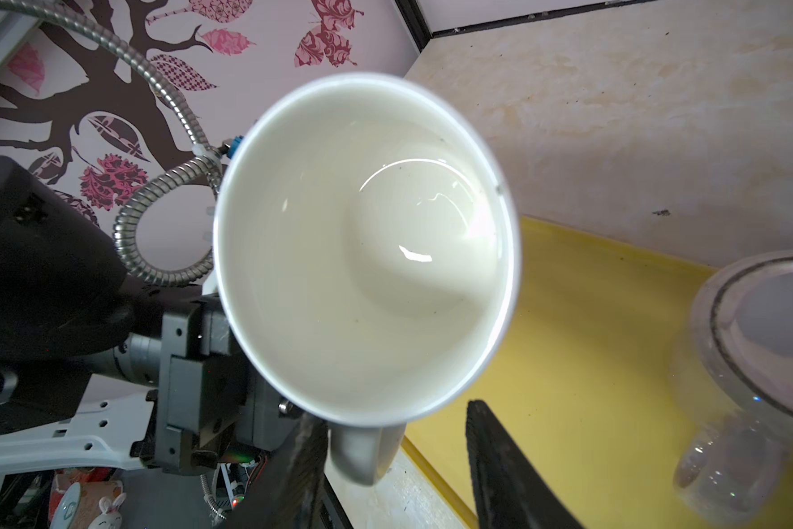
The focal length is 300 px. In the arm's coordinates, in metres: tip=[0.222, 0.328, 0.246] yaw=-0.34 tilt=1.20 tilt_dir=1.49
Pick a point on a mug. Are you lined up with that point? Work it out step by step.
Mug: pixel (367, 240)
Going straight down, the gripper lands at: (391, 418)
Offset right in the picture ≈ -0.003 m
Offset up in the picture ≈ 0.059 m
Picture right, in the arm's axes = (cos(yaw), sin(yaw)) = (cos(-0.34), sin(-0.34)) = (0.943, -0.333)
Picture up, in the arm's axes = (-sin(yaw), cos(yaw)) = (0.333, 0.943)
Move = offset right × picture right + offset up × picture up = -0.003 × (0.943, -0.333) + 0.059 × (0.333, 0.943) = (0.017, 0.057) m
Goal = tip + move = (0.222, 0.328) + (0.017, 0.057) = (0.239, 0.385) m
Distance to move = √(0.017² + 0.057²) = 0.059 m
Lined up (within 0.02 m)? 0.059 ≥ 0.02, so no
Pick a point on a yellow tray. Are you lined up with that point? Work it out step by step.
Yellow tray: pixel (573, 386)
Going straight down, the gripper lands at: (391, 418)
Offset right in the picture ≈ 0.041 m
Offset up in the picture ≈ 0.051 m
Picture right, in the arm's axes = (cos(yaw), sin(yaw)) = (cos(-0.34), sin(-0.34)) = (0.943, -0.333)
Picture up, in the arm's axes = (-sin(yaw), cos(yaw)) = (0.333, 0.943)
Move = offset right × picture right + offset up × picture up = 0.041 × (0.943, -0.333) + 0.051 × (0.333, 0.943) = (0.056, 0.034) m
Goal = tip + move = (0.222, 0.328) + (0.056, 0.034) = (0.278, 0.362) m
Distance to move = √(0.056² + 0.034²) = 0.066 m
Lined up (within 0.02 m)? 0.066 ≥ 0.02, so no
